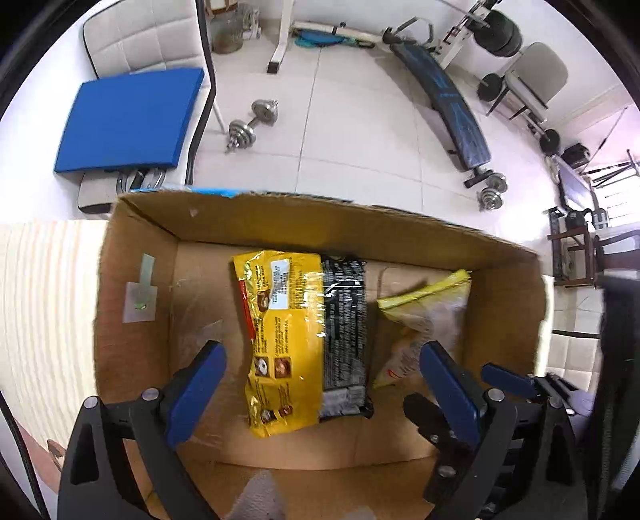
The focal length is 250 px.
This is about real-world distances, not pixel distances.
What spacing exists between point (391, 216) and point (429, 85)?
4.593ft

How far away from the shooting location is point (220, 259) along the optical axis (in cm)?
20.5

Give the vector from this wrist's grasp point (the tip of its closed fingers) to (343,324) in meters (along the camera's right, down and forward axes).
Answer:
(0.016, 0.010, 0.060)

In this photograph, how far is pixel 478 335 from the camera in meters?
0.222

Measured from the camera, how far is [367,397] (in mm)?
209

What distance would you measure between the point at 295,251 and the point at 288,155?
0.931 m

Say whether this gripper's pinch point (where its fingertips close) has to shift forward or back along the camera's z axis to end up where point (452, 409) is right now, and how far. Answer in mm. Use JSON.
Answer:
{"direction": "back", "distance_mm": 61}

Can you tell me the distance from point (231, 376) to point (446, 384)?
19.1 centimetres

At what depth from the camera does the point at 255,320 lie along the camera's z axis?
183 millimetres

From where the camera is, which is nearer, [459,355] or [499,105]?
[459,355]

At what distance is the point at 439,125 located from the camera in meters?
1.172

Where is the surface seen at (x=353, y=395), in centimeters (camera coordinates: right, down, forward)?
(2.8, 11.6, 19.9)

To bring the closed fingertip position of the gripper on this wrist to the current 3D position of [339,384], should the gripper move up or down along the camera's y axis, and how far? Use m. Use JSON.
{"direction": "down", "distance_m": 0.065}

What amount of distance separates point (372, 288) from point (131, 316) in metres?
0.203

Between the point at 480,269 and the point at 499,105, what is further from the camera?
the point at 499,105

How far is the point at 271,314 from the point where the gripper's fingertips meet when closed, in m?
0.065

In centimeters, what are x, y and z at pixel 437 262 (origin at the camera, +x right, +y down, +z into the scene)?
(10.8, -0.4, 21.7)

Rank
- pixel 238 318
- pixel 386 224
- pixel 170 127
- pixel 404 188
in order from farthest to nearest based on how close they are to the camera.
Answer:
pixel 404 188
pixel 170 127
pixel 238 318
pixel 386 224

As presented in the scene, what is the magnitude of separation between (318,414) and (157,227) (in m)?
0.208

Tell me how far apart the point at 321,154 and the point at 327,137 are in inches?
4.21

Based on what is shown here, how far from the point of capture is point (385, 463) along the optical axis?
217 millimetres

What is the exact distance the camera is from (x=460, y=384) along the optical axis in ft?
0.232

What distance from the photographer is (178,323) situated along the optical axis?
0.196 m

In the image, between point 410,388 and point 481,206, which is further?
point 481,206

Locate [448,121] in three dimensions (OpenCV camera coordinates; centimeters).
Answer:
(66.6, -77.0, 101.4)

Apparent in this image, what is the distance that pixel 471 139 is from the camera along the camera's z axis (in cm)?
105.0

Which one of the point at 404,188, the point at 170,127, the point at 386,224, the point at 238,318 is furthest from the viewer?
the point at 404,188
